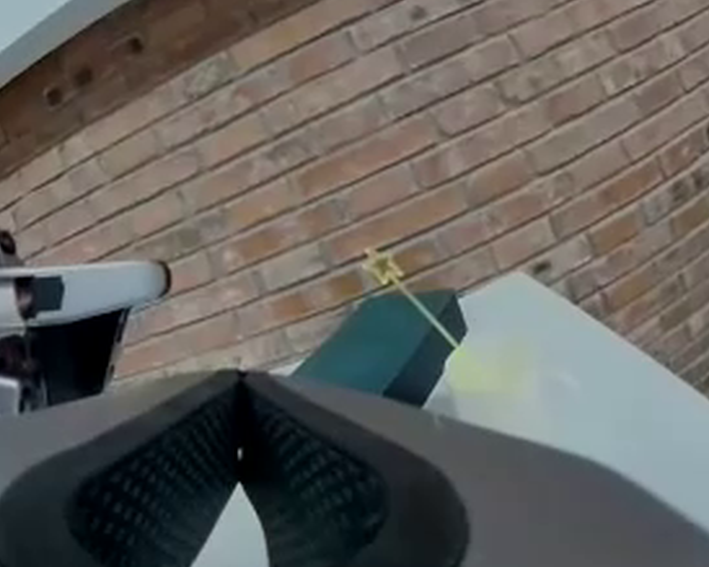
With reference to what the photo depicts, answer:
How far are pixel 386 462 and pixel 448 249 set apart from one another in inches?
24.13

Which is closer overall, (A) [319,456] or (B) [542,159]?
(A) [319,456]

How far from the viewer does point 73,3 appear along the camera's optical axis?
0.366m

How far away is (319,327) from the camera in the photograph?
0.691 metres

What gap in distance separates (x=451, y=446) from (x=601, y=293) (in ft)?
2.523

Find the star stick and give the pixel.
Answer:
(389, 278)

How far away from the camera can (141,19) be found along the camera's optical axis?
1.610ft

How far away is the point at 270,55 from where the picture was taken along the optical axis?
53.8 cm

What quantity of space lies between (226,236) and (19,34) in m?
0.475

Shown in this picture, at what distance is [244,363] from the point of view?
705 millimetres

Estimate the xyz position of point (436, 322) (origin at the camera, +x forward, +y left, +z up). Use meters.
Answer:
(0.522, -0.104, -0.050)

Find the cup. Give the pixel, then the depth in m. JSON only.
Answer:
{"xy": [505, 371], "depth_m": 0.485}

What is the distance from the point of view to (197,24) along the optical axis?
0.507m

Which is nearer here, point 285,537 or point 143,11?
point 285,537

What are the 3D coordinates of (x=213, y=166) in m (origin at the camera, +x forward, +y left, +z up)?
(0.588, 0.226, 0.187)

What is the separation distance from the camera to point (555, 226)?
0.668m

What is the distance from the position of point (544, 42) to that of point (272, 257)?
582 mm

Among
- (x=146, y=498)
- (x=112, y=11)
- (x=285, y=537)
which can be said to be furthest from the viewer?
(x=112, y=11)

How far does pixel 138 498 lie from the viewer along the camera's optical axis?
69mm
